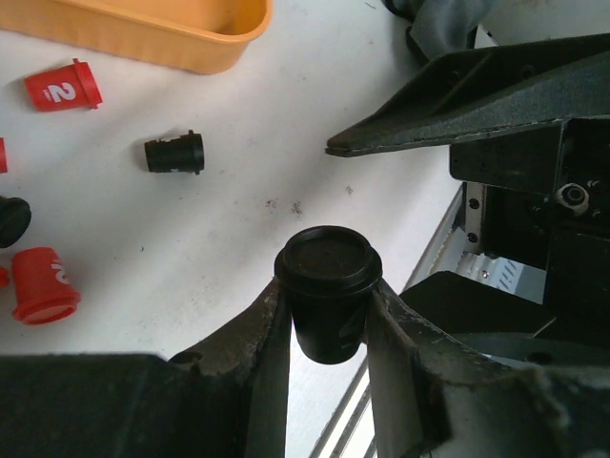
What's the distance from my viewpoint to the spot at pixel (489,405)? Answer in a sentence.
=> I'd say 4.3 centimeters.
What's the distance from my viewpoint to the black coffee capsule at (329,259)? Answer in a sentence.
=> I'd say 12.6 centimeters.
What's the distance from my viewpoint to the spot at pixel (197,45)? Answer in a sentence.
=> I'd say 29.8 centimeters.
